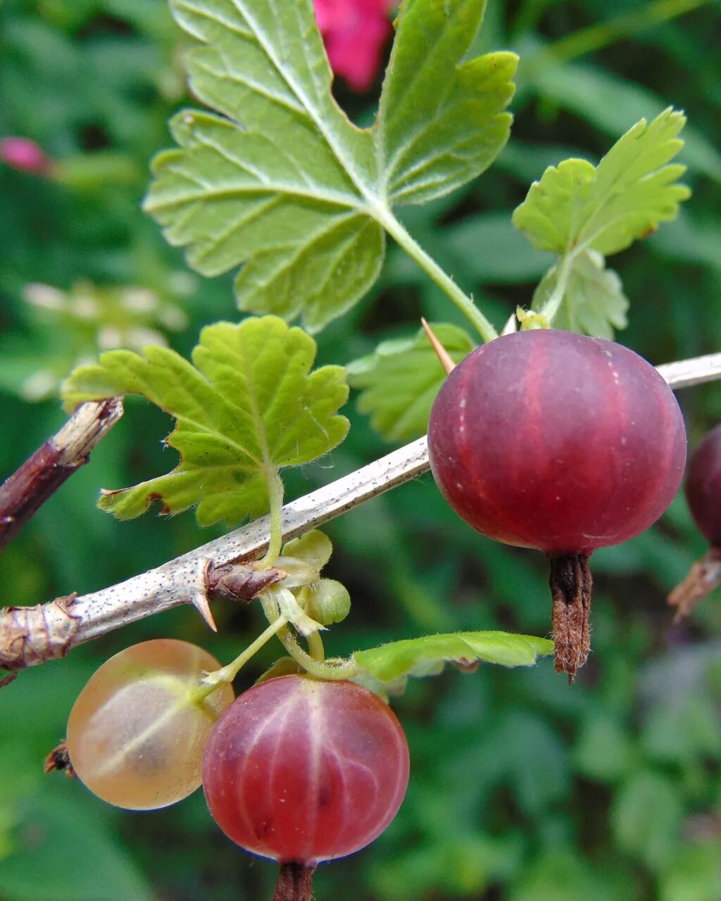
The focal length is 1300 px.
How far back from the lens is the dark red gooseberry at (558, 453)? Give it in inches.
3.2in
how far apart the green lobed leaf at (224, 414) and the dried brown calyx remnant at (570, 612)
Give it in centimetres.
2.7cm
